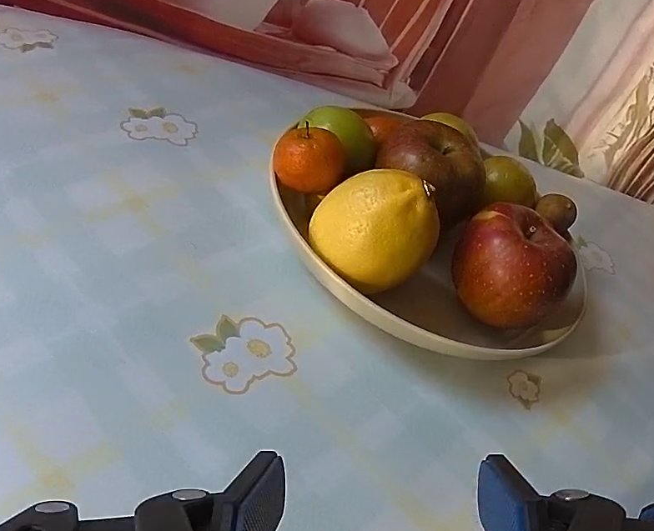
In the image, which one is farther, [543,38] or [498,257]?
[543,38]

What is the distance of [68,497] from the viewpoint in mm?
193

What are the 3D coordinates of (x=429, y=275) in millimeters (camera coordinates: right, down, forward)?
(55, 5, 332)

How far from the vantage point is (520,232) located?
0.957ft

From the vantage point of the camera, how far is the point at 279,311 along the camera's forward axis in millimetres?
286

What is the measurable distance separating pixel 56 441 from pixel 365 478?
0.399ft

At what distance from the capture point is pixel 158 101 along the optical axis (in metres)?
0.372

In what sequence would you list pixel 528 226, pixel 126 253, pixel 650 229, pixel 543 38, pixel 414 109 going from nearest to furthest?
1. pixel 126 253
2. pixel 528 226
3. pixel 650 229
4. pixel 543 38
5. pixel 414 109

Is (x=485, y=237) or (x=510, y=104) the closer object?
(x=485, y=237)

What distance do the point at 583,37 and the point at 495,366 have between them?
39.4cm

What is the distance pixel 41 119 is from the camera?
32.3 centimetres

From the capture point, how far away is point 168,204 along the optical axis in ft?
1.016

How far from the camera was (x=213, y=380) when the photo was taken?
248 millimetres

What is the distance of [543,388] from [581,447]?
0.038 meters

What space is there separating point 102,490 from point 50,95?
0.246m

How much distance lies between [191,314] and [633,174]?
0.571m

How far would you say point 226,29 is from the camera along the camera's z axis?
530mm

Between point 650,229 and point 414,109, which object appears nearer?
point 650,229

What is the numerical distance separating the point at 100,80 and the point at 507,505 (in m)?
0.356

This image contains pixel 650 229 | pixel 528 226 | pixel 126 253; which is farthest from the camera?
pixel 650 229

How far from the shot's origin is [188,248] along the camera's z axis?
0.294 meters

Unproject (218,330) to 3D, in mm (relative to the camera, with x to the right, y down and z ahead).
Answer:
(-47, 28, 266)

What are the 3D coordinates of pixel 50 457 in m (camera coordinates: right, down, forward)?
(-0.100, 0.066, 0.200)
